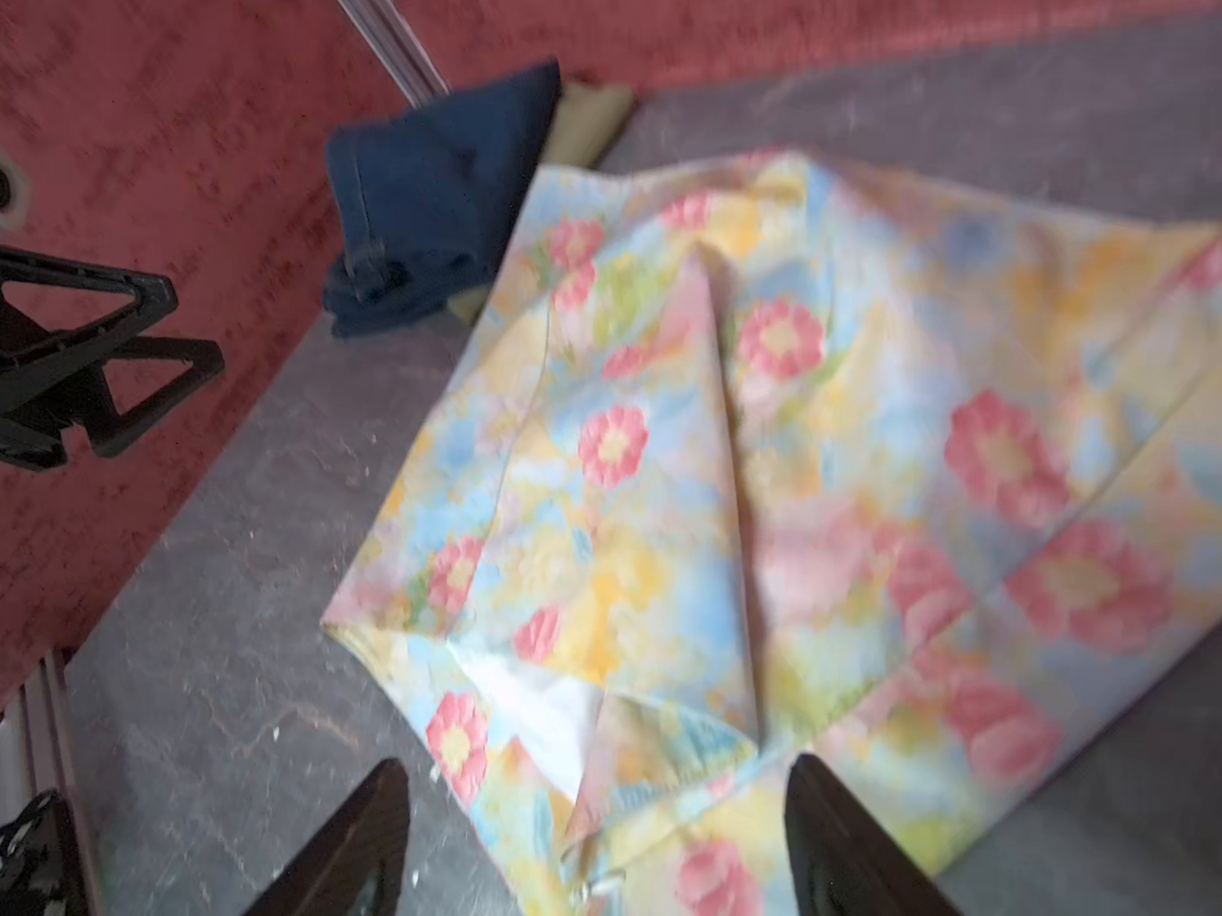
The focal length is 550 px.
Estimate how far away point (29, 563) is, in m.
0.55
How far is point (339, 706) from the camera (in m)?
0.35
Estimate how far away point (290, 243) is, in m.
0.64
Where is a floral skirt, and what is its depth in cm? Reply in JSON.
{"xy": [862, 458], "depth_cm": 24.9}
